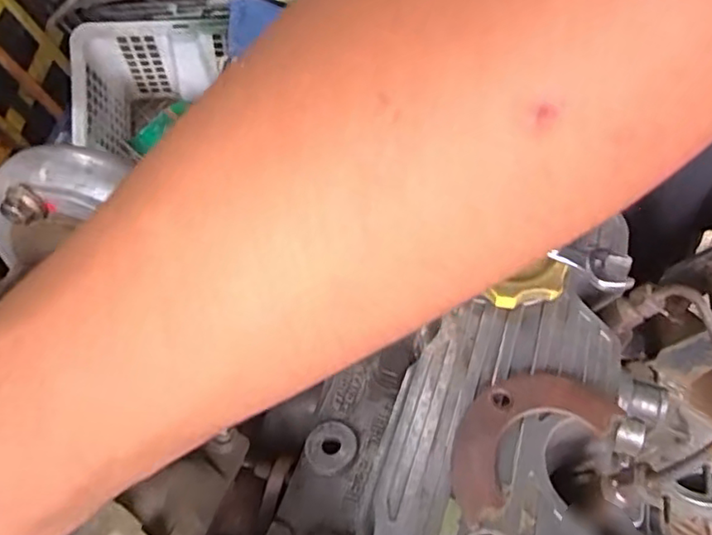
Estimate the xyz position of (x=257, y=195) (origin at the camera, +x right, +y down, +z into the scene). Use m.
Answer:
(-0.016, -0.012, 0.106)

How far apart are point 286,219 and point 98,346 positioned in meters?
0.052

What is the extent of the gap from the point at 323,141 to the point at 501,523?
0.203m

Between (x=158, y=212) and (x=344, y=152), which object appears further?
(x=158, y=212)

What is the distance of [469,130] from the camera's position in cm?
8.8

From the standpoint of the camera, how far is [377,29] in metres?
0.091

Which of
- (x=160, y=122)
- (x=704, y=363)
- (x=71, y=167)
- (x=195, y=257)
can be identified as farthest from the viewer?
(x=160, y=122)

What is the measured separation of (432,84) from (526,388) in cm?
22.5

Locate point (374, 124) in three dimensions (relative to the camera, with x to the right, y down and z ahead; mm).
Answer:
(3, -22, 93)

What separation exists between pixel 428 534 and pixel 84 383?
0.541 ft

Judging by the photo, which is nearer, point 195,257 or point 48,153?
point 195,257

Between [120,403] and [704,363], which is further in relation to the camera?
[704,363]

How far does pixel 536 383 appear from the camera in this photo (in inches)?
11.26

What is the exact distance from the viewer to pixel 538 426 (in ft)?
0.895

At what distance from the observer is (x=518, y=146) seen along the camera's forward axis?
0.287 feet

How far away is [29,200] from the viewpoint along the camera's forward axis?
271 mm

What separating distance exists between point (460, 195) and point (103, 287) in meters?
0.075

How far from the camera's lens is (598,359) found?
0.987 feet

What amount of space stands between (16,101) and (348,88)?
964 millimetres

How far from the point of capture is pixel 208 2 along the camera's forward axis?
0.916 meters

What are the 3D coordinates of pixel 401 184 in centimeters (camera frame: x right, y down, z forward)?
(0.8, -1.3, 9.5)

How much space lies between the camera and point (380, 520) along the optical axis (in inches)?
10.11

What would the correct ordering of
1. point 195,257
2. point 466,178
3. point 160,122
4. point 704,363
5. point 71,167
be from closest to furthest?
1. point 466,178
2. point 195,257
3. point 71,167
4. point 704,363
5. point 160,122
